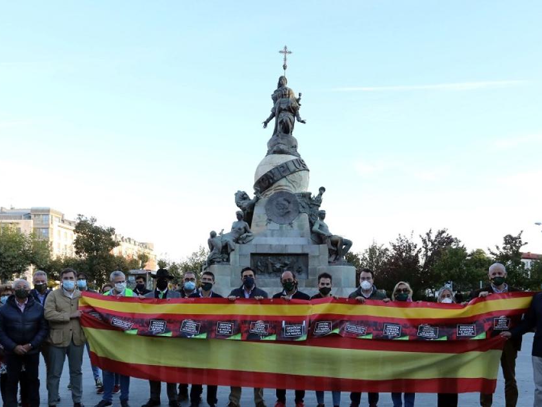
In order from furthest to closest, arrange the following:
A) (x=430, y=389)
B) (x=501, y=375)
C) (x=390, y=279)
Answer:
(x=390, y=279)
(x=501, y=375)
(x=430, y=389)

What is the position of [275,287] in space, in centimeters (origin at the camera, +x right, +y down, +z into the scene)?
(15, 301, 2462)

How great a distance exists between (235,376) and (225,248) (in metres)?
15.4

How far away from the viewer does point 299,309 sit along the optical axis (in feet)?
33.4

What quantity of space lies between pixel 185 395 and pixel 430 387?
4.26 metres

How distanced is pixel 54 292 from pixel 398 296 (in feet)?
17.2

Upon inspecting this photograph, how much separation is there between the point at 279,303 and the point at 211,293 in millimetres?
1448

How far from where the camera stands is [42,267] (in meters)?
75.1

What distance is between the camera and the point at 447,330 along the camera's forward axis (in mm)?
9799

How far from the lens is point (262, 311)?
1029 centimetres

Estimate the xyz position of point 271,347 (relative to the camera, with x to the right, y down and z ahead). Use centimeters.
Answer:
(1, 211, 1015)

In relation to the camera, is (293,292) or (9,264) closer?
(293,292)

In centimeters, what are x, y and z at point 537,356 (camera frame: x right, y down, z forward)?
(355, 203, 904)

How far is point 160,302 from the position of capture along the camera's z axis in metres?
10.7

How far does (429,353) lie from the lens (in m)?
9.85

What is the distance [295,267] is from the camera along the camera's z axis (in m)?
25.4

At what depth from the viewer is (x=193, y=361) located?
1035 cm

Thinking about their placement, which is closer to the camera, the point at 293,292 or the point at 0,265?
the point at 293,292

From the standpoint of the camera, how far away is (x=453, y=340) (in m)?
9.78

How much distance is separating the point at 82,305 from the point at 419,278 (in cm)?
3847

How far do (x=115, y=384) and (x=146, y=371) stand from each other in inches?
84.2

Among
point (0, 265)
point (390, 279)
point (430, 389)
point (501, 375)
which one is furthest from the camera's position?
point (0, 265)
